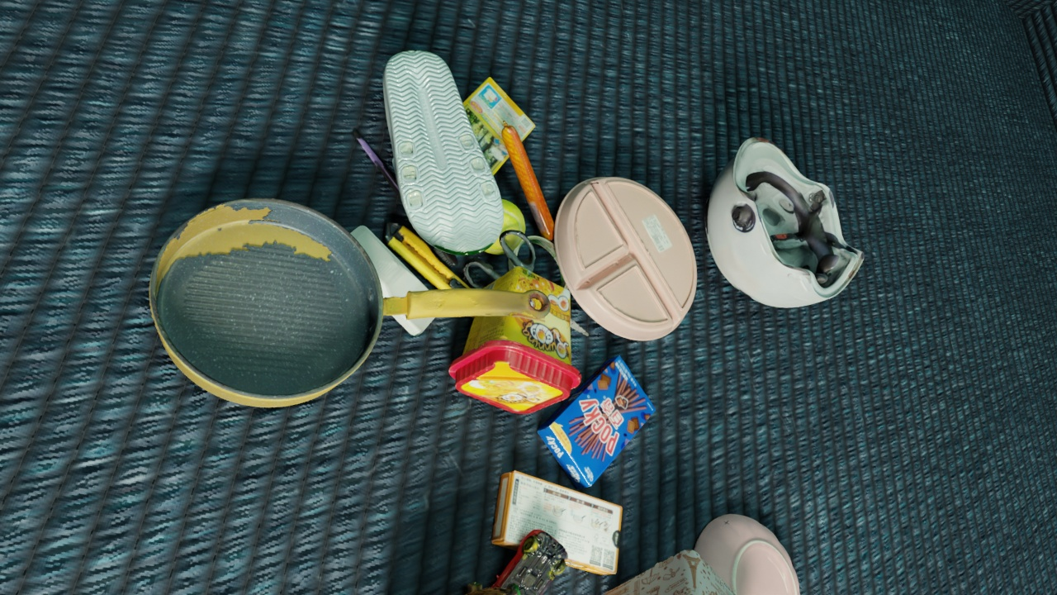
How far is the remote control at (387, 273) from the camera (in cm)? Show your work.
Edge pixels: (365, 226), (419, 334)
Physical size parallel to the image plane ≈ 12.7 cm
Size in the image = √((419 - 365)² + (334 - 226)²) = 121 px
Focal length ≈ 760 px
Distance = focal length · physical size / size in the image = 760 · 12.7 / 121 = 79.8 cm
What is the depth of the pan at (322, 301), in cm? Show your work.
Edge pixels: (221, 205), (542, 319)
Physical size parallel to the image plane ≈ 31.6 cm
Size in the image = √((542 - 221)² + (319 - 205)²) = 341 px
Distance = focal length · physical size / size in the image = 760 · 31.6 / 341 = 70.4 cm
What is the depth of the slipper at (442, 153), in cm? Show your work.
Edge pixels: (393, 55), (472, 252)
Physical size parallel to the image plane ≈ 23.7 cm
Size in the image = √((472 - 393)² + (252 - 55)²) = 212 px
Distance = focal length · physical size / size in the image = 760 · 23.7 / 212 = 85.0 cm
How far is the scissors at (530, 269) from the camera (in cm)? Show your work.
Edge pixels: (464, 277), (589, 334)
Physical size parallel to the image plane ≈ 15.9 cm
Size in the image = √((589 - 464)² + (334 - 277)²) = 137 px
Distance = focal length · physical size / size in the image = 760 · 15.9 / 137 = 88.2 cm
